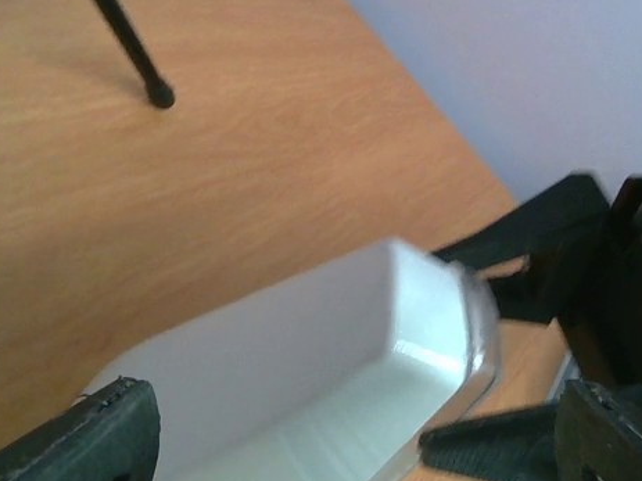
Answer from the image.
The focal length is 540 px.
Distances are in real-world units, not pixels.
Please compute the straight-line distance between point 229,465 and point 146,442.
Answer: 2.5 inches
Give the depth of point 339,320 relative to the camera.
Answer: 5.6 inches
Between point 129,266 and point 632,268, which is at greater depth?
Answer: Point 129,266
I need the actual distance from point 248,381 to point 632,268, not the on-screen one.
Answer: 5.0 inches
How much further away from here is point 248,381 than point 146,442?
Answer: 2.4 inches
I want to know how far point 229,465 is from the camera.
Answer: 5.9 inches
How far into the scene is point 284,305, counting from the camera?
Answer: 6.4 inches
